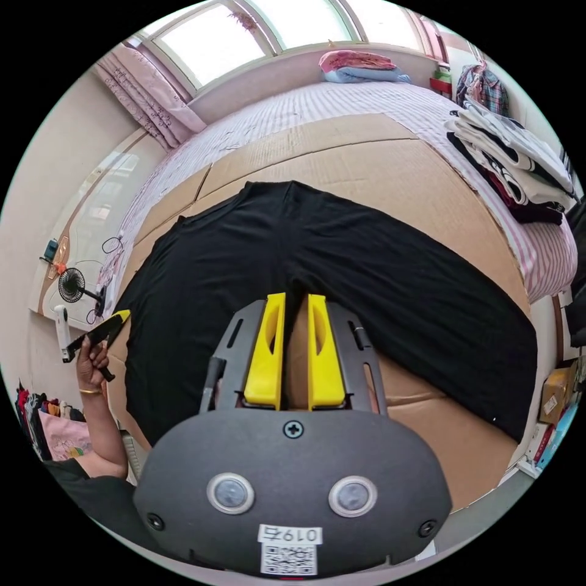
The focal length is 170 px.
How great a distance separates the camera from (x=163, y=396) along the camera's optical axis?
0.309m

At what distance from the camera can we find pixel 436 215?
236mm

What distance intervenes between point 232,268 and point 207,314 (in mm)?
110

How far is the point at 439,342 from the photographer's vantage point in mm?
179

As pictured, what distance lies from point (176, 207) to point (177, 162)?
1220 mm

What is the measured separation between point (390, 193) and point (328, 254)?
0.201 m

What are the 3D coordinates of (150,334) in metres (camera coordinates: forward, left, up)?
(0.389, 0.422, -0.114)

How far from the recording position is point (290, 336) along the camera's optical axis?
0.848 ft

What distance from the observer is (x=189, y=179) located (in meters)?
0.699

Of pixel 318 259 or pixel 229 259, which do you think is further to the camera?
pixel 229 259

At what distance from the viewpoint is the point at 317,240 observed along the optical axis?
29.8 centimetres

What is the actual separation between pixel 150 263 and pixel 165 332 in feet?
1.169

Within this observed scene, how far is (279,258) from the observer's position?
309mm

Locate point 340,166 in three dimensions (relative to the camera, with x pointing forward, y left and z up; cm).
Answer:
(35.9, -12.1, 33.4)

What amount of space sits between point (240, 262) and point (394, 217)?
313 millimetres

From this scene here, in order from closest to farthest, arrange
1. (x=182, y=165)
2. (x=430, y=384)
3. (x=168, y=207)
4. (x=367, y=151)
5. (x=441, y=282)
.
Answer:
(x=430, y=384), (x=441, y=282), (x=367, y=151), (x=168, y=207), (x=182, y=165)

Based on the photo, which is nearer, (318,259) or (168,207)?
(318,259)

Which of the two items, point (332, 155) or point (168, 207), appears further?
point (168, 207)

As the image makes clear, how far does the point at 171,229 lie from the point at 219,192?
0.770 feet

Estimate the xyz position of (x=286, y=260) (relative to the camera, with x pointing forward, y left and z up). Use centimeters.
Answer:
(30.1, 1.4, 6.2)

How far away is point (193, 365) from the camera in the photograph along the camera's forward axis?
301 millimetres

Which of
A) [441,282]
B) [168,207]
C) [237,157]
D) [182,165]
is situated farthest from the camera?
[182,165]

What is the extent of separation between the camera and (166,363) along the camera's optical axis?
331mm
